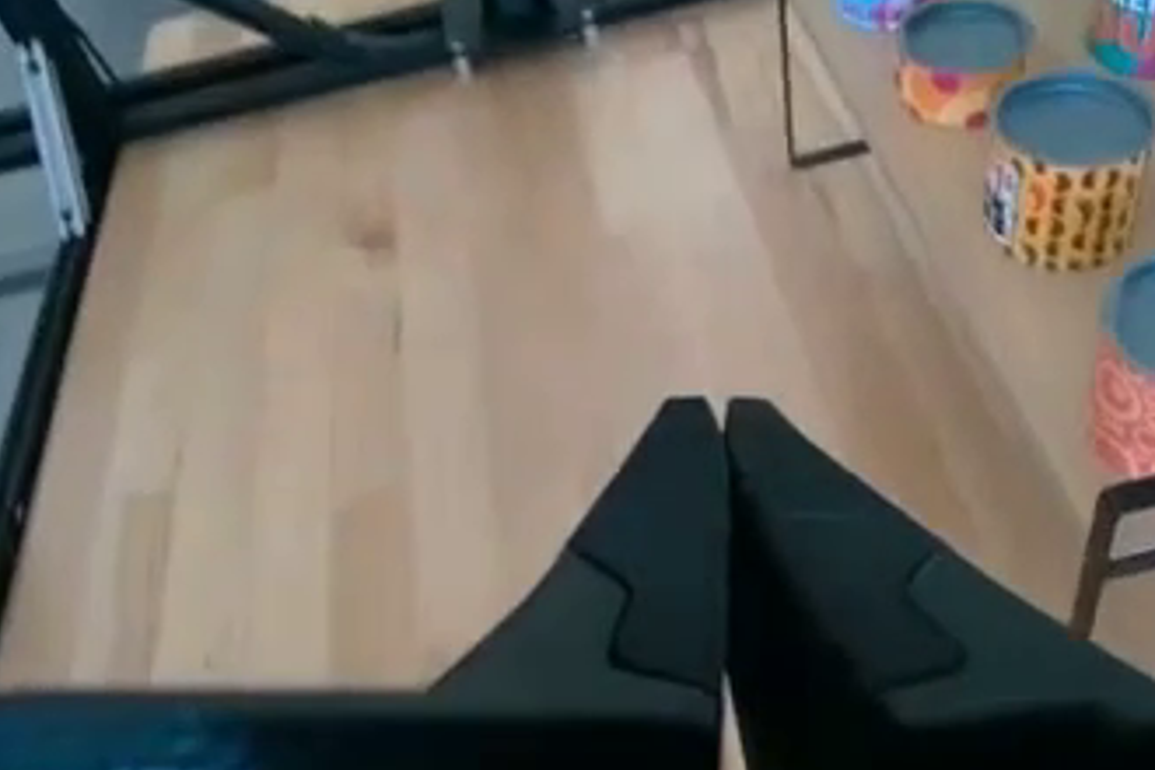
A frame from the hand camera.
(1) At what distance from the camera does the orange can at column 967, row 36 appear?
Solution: 546 mm
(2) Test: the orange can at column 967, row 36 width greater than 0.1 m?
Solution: No
